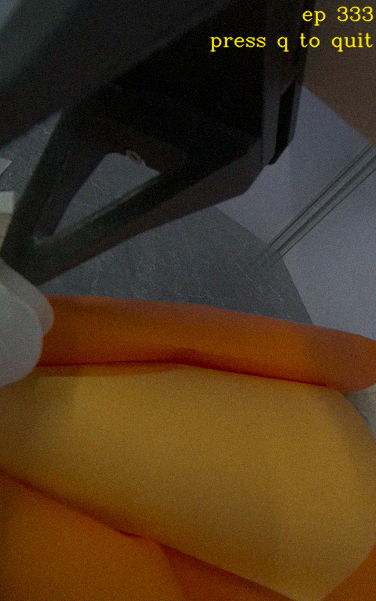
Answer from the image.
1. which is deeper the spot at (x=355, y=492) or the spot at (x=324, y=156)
spot at (x=324, y=156)
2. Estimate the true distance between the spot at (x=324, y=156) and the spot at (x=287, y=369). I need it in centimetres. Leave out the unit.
61.1
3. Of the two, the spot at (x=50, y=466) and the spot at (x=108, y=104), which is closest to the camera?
spot at (x=50, y=466)
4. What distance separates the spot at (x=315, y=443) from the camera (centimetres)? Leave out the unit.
11.2
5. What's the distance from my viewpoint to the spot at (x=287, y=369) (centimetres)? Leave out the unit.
15.7
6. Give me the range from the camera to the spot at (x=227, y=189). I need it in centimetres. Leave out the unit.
11.5
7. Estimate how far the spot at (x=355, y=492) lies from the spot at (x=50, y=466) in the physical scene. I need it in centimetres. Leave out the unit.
9.4
